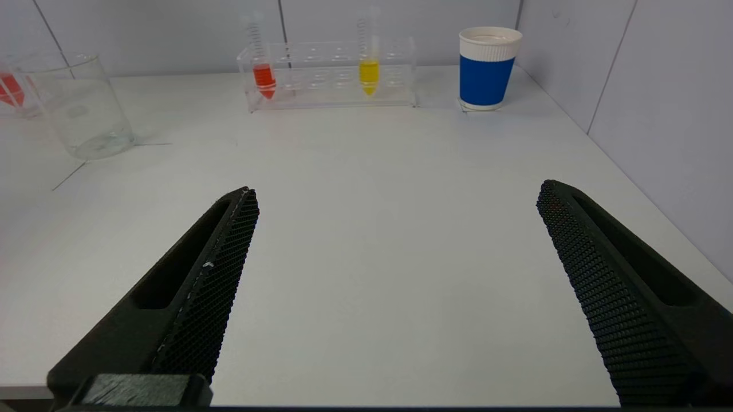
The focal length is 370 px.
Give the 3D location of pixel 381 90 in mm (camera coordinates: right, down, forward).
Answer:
(17, -173, 534)

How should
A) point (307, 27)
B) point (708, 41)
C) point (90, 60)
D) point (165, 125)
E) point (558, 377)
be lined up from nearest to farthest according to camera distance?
point (558, 377) < point (708, 41) < point (90, 60) < point (165, 125) < point (307, 27)

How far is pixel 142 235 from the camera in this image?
32.6 cm

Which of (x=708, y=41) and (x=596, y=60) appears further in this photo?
(x=596, y=60)

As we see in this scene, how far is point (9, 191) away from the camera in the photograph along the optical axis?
38.7cm

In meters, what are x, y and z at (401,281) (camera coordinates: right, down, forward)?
(0.024, 0.052, 0.275)

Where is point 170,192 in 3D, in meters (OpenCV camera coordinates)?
(-0.202, -0.019, 0.377)

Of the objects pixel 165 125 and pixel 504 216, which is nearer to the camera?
pixel 504 216

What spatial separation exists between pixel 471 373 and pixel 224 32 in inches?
25.82

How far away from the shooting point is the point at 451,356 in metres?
0.23

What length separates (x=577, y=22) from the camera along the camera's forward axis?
45.3 centimetres

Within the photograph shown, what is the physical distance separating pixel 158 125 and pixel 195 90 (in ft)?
0.42

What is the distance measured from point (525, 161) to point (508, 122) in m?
0.10

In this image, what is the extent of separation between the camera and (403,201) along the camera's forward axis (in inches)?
13.84

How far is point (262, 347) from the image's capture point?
0.24m

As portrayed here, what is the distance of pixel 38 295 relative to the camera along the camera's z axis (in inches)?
10.85

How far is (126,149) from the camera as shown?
0.45 meters

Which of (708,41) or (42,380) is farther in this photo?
(708,41)

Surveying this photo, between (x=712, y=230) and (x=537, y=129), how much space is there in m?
0.22

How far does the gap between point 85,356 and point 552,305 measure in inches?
10.23

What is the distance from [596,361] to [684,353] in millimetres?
186

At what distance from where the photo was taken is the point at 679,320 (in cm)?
7.0

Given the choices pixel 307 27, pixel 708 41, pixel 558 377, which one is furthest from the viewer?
pixel 307 27
